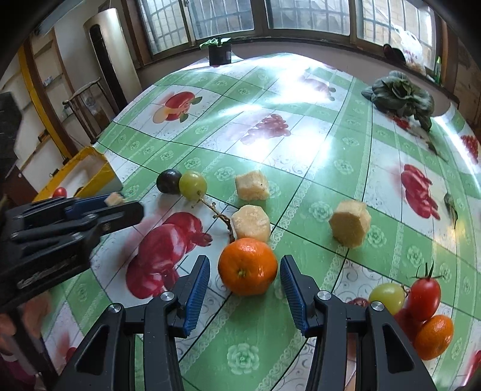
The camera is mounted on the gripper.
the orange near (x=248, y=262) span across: 3.4 centimetres.
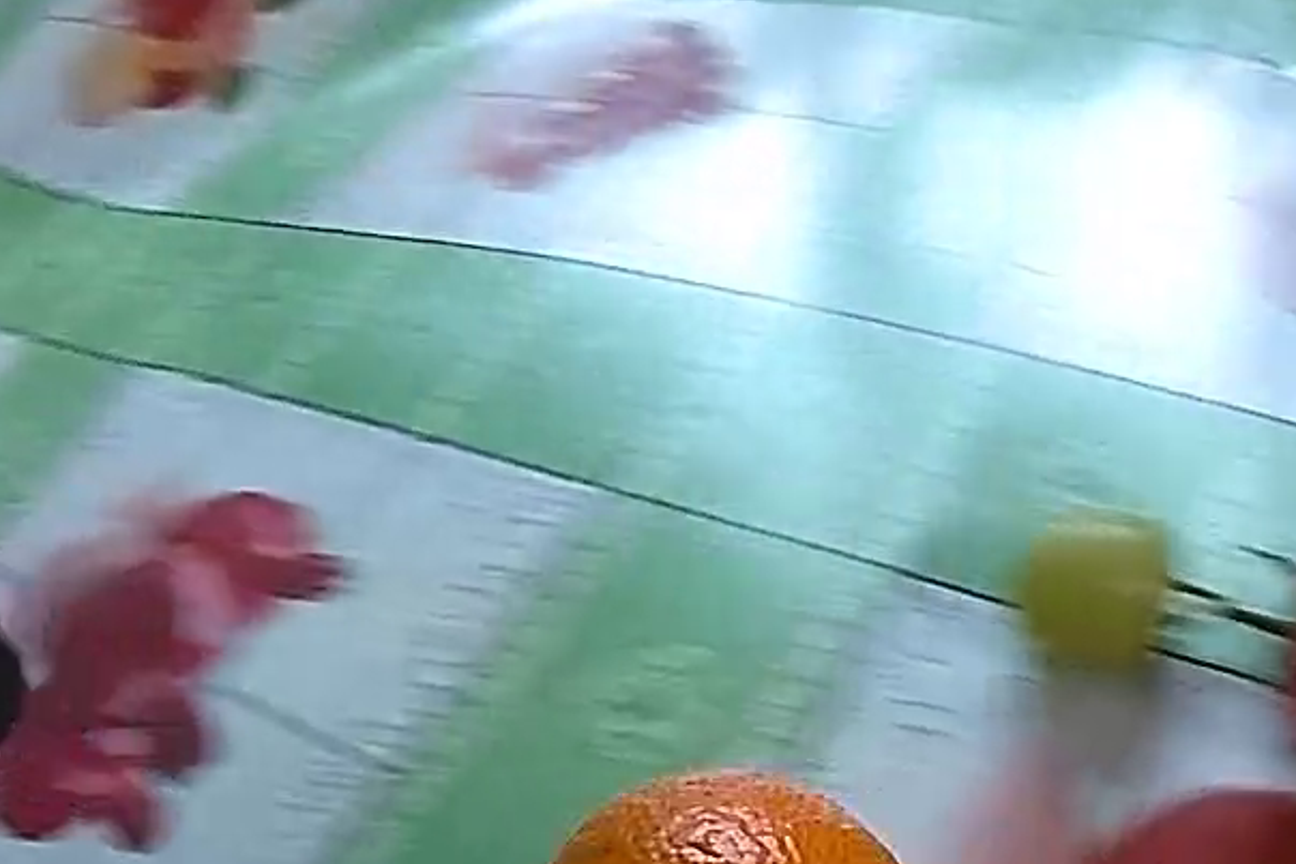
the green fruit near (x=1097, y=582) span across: 2.3 centimetres.
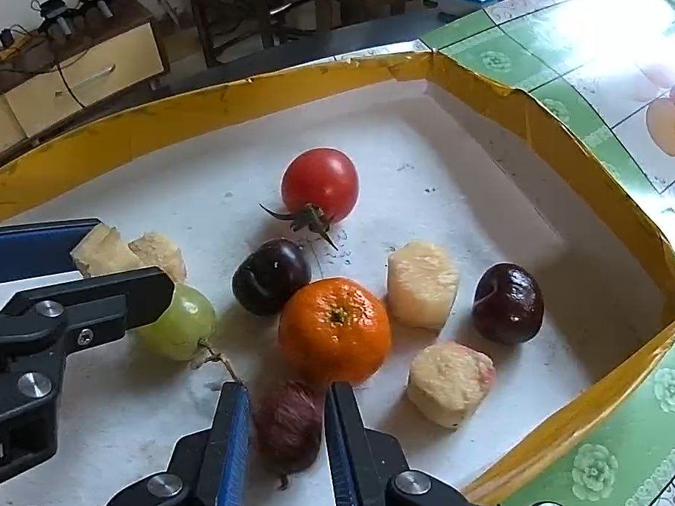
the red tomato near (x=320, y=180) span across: 3.0 centimetres.
